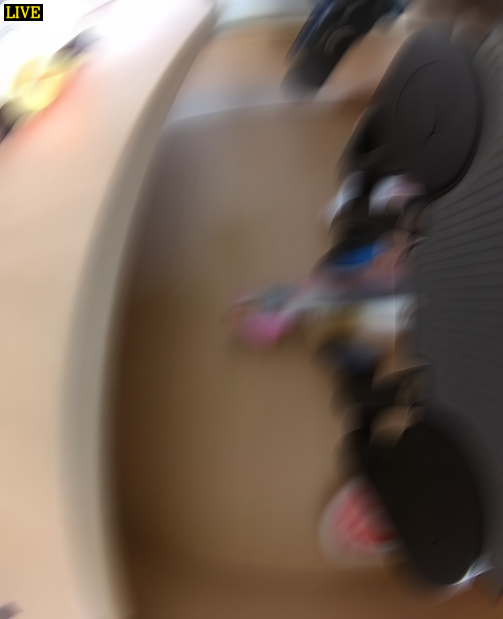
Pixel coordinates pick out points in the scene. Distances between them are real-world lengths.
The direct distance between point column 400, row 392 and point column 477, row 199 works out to 47 millimetres.
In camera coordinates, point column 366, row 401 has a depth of 77 millimetres.
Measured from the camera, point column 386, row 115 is 60 millimetres away.
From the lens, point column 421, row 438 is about 52 millimetres away.
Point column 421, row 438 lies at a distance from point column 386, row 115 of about 82 millimetres.
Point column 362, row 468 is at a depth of 76 millimetres.
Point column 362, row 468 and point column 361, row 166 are 94 millimetres apart.
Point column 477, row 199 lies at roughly 38 millimetres from the camera.
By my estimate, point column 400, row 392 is 62 millimetres from the camera.
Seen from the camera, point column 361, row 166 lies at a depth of 77 millimetres.
